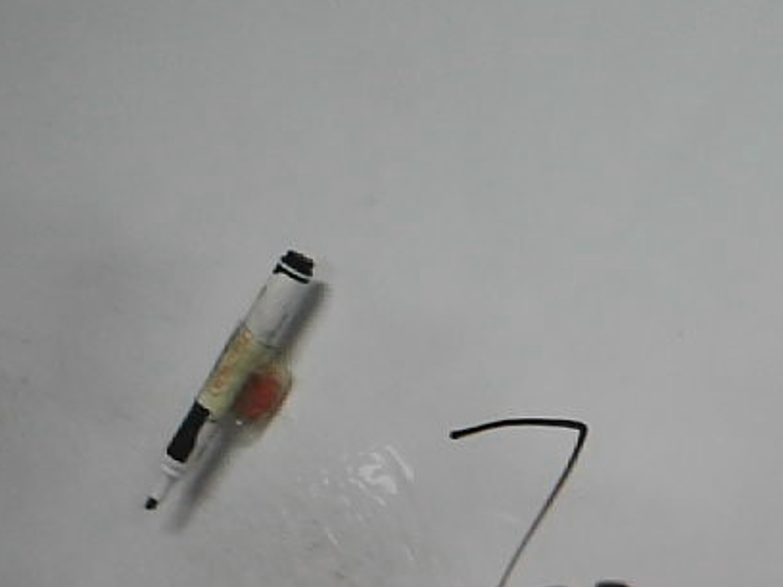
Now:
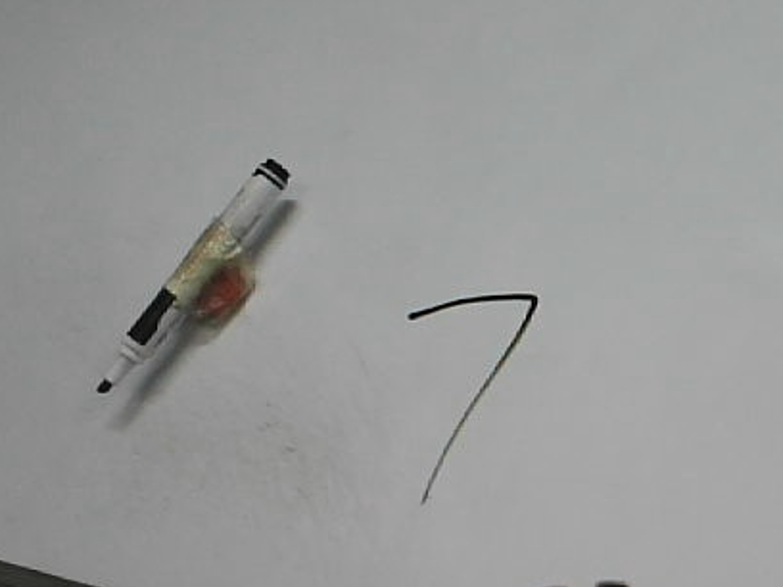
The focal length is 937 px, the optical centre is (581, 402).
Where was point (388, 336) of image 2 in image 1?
[431, 456]
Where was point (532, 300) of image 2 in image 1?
[581, 428]
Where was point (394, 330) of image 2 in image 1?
[437, 450]
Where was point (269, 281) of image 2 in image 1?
[306, 376]
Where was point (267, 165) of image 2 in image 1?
[288, 260]
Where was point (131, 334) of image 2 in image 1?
[170, 452]
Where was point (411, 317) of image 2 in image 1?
[454, 436]
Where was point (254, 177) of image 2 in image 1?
[275, 275]
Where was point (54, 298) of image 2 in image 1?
[98, 380]
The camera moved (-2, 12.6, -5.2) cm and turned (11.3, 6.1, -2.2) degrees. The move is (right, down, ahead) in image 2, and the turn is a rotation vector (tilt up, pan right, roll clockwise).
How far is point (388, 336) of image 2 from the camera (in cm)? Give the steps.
Same point in image 1: (431, 456)
Lens distortion: small
With the camera's turn undone = (431, 456) rotated by (-11.3, -6.1, 2.2) degrees = (314, 642)
Parallax in y = 642 - 336 = 306 px
Pixels from centre = 642 - 402 = 240 px
Depth = (focal length * move down - pixels from centre * move ahead) / parallax = (937 * 12.6 - 240 * (-5.2)) / 306 = (11806.2 - (-1248)) / 306 = 13054.2 / 306 = 42.7 cm
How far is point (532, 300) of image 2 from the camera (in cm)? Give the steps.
Same point in image 1: (581, 428)
Lens distortion: small
With the camera's turn undone = (581, 428) rotated by (-11.3, -6.1, 2.2) degrees = (475, 615)
Parallax in y = 615 - 300 = 315 px
Pixels from centre = 615 - 402 = 213 px
Depth = (focal length * move down - pixels from centre * move ahead) / parallax = (937 * 12.6 - 213 * (-5.2)) / 315 = (11806.2 - (-1107.6)) / 315 = 12913.8 / 315 = 41.0 cm
